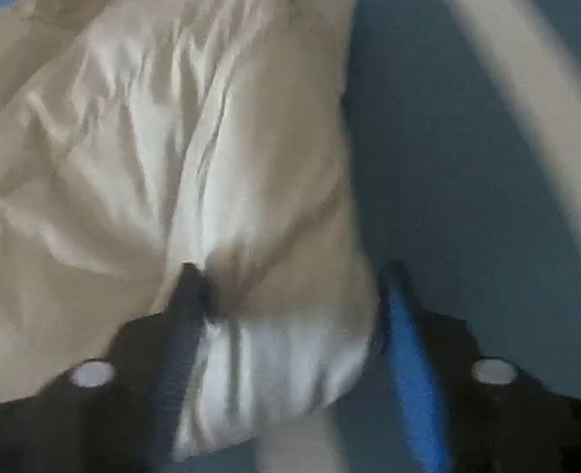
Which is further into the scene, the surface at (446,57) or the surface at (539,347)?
The surface at (446,57)
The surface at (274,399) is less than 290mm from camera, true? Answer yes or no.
Yes
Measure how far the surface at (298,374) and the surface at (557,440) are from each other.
74mm
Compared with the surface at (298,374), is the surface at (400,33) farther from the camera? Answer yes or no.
Yes
